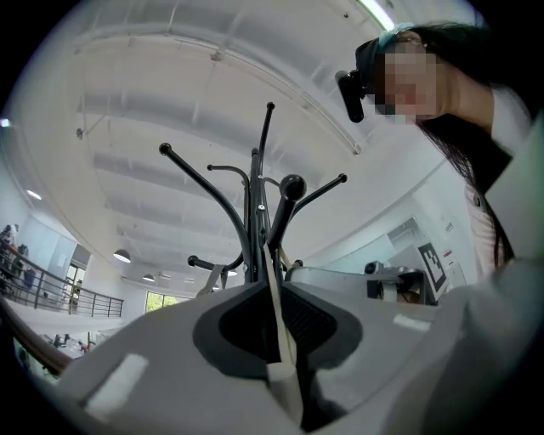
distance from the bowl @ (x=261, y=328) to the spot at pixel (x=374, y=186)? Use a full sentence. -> There isn't a bowl in this view.
Depth to the spot at pixel (x=259, y=180), please. Use a full sentence. -> The camera sees the spot at pixel (x=259, y=180) at a depth of 27 centimetres.
Report the depth value at the spot at pixel (x=207, y=143). Use a full sentence. -> Along the camera's viewing axis, the spot at pixel (x=207, y=143) is 187 centimetres out.
